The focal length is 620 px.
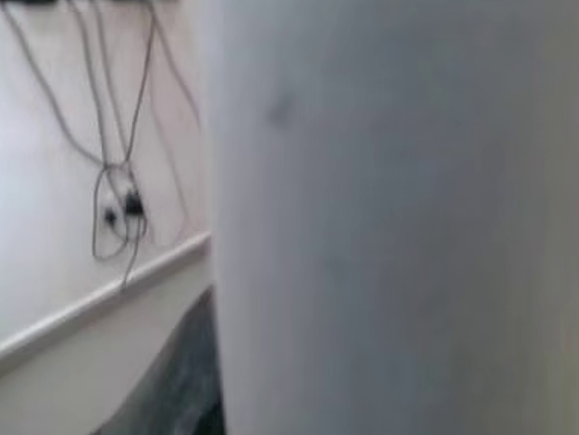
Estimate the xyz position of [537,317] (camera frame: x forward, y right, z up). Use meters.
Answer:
(0.055, 0.023, -0.009)

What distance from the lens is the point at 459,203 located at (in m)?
0.051

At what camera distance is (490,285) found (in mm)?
54

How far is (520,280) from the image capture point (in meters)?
0.053

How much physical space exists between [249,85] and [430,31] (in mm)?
16

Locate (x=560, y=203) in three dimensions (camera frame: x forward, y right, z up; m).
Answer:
(0.051, 0.023, 0.001)

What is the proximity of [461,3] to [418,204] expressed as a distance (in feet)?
0.053

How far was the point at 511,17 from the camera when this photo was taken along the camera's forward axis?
4.6cm

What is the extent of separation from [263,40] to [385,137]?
1.3cm

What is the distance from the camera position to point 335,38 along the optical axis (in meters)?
0.049

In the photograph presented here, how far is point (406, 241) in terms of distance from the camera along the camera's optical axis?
0.174 feet

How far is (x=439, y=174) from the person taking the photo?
2.00 inches

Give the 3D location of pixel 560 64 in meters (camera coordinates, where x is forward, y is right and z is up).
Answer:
(0.048, 0.021, 0.012)

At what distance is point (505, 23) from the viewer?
46mm

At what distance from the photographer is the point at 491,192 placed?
0.167ft
